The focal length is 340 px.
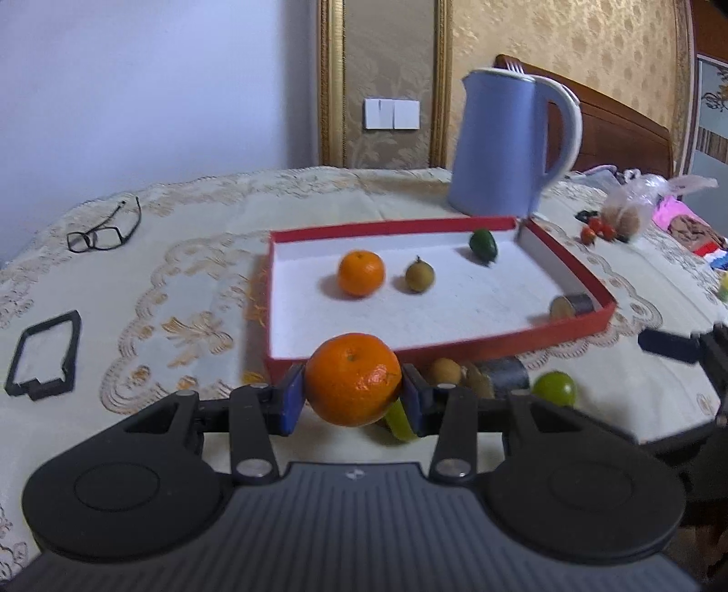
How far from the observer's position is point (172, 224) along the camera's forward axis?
0.47 metres

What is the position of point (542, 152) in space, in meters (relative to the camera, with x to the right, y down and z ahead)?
(0.283, -0.203, 0.424)

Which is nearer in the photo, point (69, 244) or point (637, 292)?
point (637, 292)

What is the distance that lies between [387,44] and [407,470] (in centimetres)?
102.7

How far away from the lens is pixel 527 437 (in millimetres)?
68

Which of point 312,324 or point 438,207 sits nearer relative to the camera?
point 312,324

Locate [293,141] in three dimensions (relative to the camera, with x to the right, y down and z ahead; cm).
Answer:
(-17.9, -43.8, 94.1)

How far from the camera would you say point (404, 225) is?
382 mm

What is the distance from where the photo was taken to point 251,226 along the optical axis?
45.2cm

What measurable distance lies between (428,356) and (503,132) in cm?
36.6

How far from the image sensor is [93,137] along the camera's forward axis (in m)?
0.70

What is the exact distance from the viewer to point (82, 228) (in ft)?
1.56

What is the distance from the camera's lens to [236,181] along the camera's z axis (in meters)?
0.63

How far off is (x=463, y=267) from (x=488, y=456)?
22.9 centimetres

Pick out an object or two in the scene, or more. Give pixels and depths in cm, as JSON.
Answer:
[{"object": "blue kettle", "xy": [514, 145], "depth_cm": 41.7}, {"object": "brown longan", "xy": [419, 275], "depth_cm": 31.1}, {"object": "dark green fruit", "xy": [483, 244], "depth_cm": 36.1}, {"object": "red tray", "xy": [491, 341], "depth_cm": 22.7}]

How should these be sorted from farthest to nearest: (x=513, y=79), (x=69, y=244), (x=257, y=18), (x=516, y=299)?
(x=257, y=18), (x=69, y=244), (x=513, y=79), (x=516, y=299)

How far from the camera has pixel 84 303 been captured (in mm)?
299

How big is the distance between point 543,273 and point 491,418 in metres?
0.33
